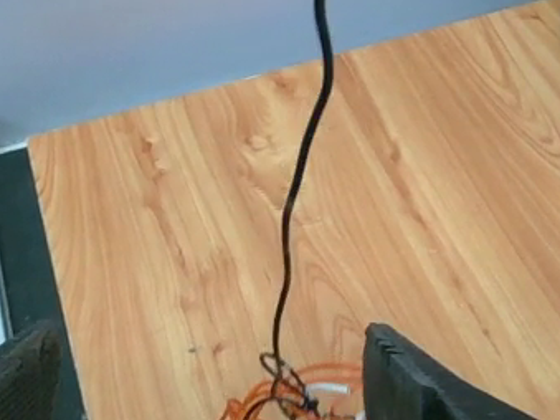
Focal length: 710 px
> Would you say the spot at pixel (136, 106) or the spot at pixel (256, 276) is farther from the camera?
spot at pixel (136, 106)
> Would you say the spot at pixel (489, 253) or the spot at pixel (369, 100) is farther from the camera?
spot at pixel (369, 100)
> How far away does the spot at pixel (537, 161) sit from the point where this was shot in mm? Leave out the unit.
529
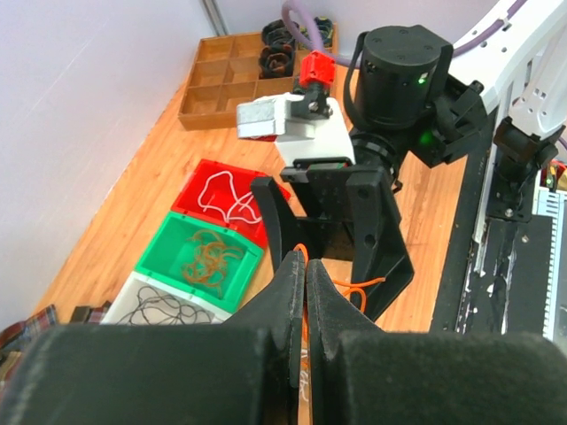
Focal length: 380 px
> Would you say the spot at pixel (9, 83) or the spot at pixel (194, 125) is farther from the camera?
spot at pixel (194, 125)
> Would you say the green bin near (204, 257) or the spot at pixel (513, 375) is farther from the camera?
green bin near (204, 257)
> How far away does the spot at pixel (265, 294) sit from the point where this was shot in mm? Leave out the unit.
102
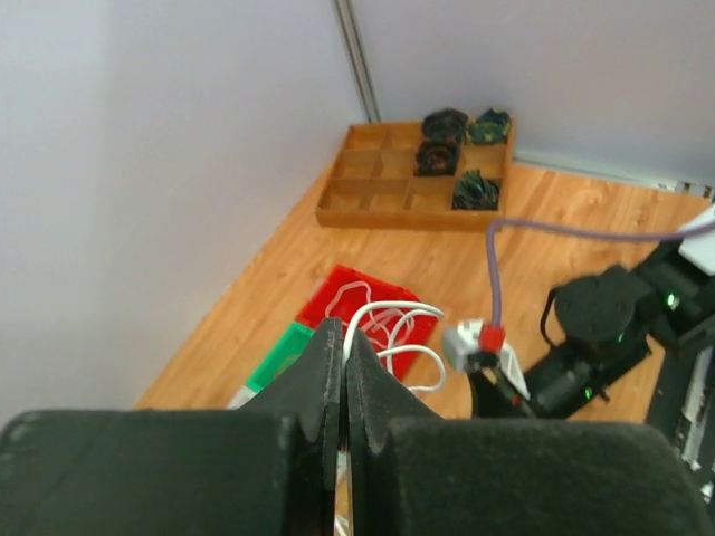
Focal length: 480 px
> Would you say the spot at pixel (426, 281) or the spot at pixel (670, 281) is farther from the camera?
spot at pixel (426, 281)
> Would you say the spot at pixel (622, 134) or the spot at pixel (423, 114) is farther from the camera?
spot at pixel (423, 114)
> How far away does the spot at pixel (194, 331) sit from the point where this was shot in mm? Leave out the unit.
881
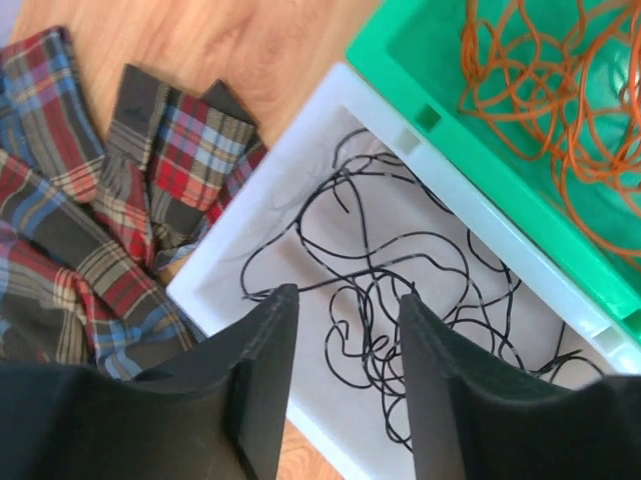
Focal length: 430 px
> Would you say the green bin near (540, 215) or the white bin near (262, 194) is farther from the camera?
white bin
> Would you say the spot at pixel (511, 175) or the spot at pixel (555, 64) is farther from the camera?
spot at pixel (555, 64)
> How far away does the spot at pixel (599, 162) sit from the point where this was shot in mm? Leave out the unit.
172
